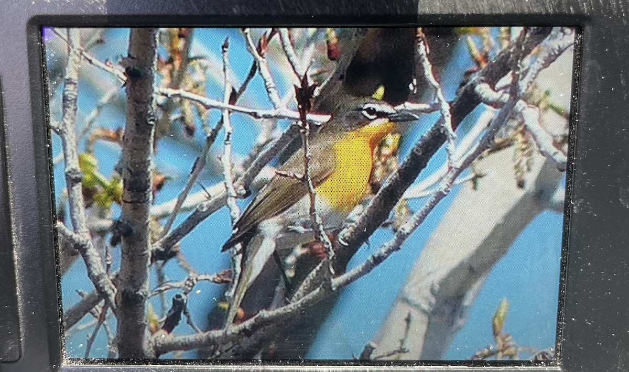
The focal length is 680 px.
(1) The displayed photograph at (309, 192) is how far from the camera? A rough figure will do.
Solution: Around 8 centimetres
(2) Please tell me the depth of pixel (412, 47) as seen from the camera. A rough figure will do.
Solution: Around 8 centimetres
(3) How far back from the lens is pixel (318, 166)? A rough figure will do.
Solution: Around 8 centimetres
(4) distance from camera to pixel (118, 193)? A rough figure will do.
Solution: Around 8 centimetres
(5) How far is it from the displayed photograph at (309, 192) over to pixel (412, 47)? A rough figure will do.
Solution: Around 2 centimetres
